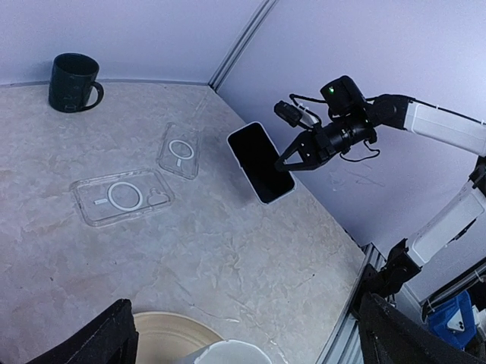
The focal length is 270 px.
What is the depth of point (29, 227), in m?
0.254
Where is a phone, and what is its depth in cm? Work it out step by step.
Pixel: (254, 149)
Endpoints: (241, 128), (280, 196)
Apparent size = √((280 - 241)² + (196 - 128)²) = 78 px
Physical size ≈ 14.6 cm
Depth = focal length · physical size / apparent size = 270 · 14.6 / 78 = 50.5 cm
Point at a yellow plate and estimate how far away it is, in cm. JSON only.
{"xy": [169, 337], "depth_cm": 26.6}
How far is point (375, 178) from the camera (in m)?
0.692
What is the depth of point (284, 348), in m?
0.343
